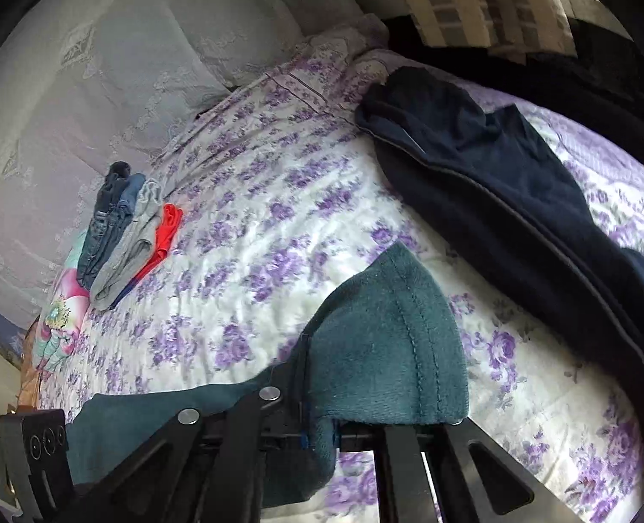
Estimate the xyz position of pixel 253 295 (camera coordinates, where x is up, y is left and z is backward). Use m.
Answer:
(-0.032, 0.065, -0.241)

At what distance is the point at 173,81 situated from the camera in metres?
0.46

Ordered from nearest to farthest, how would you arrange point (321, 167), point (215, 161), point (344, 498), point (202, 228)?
point (344, 498) < point (321, 167) < point (202, 228) < point (215, 161)

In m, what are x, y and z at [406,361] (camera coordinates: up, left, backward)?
(-0.031, -0.026, -0.074)

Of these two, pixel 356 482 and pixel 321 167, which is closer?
pixel 356 482

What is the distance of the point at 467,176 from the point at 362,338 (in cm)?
15.0

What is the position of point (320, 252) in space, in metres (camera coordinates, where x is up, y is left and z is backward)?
(0.008, 0.001, -0.233)

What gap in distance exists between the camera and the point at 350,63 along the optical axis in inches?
18.16

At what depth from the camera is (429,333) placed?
0.08 meters

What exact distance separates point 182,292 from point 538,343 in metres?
0.36

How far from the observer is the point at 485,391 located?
4.24 inches

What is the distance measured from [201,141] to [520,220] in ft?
2.08

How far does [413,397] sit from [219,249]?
310 mm

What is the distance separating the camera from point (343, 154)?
13.41 inches

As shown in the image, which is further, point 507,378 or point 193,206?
point 193,206

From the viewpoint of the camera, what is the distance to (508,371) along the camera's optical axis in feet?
0.35

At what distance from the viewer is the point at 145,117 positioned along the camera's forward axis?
50.3 centimetres

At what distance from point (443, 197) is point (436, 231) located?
2.7cm

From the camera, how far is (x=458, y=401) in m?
0.06

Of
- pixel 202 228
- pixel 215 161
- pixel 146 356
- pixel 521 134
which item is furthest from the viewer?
pixel 215 161

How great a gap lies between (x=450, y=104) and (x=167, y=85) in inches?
24.89

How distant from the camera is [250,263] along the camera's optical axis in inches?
10.80
